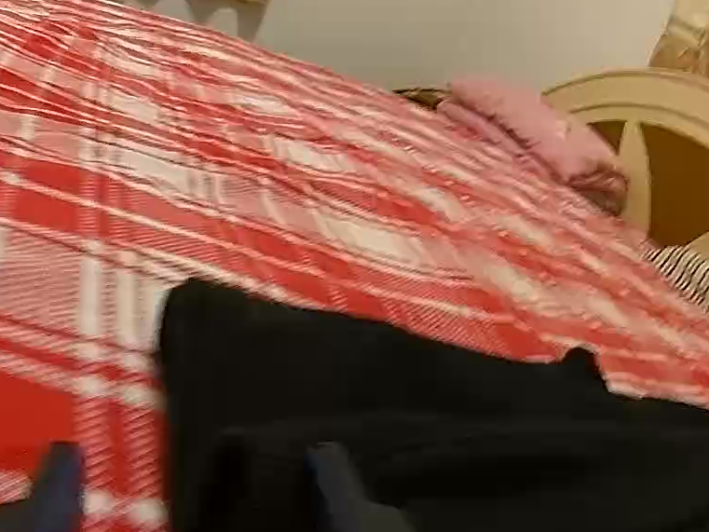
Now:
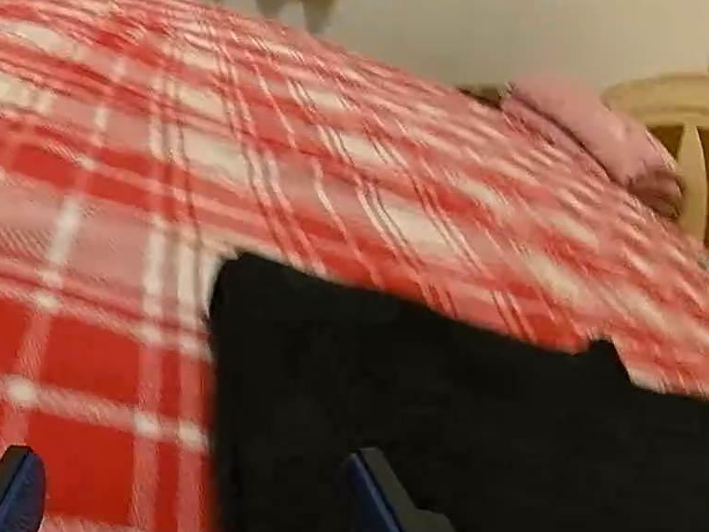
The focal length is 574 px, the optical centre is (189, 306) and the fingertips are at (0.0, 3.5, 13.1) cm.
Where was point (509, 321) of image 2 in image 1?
[477, 334]
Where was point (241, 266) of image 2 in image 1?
[194, 290]
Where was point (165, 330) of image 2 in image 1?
[107, 378]
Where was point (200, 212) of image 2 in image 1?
[140, 233]
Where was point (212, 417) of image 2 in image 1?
[169, 481]
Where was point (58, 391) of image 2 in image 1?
out of view
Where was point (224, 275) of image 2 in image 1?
[174, 304]
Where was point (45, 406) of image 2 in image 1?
out of view
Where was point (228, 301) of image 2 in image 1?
[180, 333]
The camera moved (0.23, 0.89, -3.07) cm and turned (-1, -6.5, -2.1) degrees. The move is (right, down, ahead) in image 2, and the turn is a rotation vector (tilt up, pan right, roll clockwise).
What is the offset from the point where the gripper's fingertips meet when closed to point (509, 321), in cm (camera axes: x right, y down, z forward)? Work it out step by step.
Same point in image 1: (477, 334)
Lens distortion: too large to triangulate
Depth ≈ 30.0 cm
Right of the camera ≈ 18.8 cm
Down from the camera ≈ 0.9 cm
Offset = (right, down, depth) - fingertips = (18.8, 0.9, 30.0) - (0.0, 3.5, 13.1) = (18.8, -2.6, 16.9) cm
Between the fingers? no
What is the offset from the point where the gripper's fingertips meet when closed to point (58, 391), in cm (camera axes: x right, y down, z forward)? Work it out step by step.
Same point in image 1: out of view, so can't triangulate
Depth ≈ 15.0 cm
Right of the camera = (x - centre x) · depth / focal length = (58 - 189) · 15.0 / 574 = -3.4 cm
Down from the camera = (y - centre y) · depth / focal length = (391 - 306) · 15.0 / 574 = 2.2 cm
Offset = (right, down, depth) - fingertips = (-3.4, 2.2, 15.0) - (0.0, 3.5, 13.1) = (-3.4, -1.3, 1.9) cm
Between the fingers? no
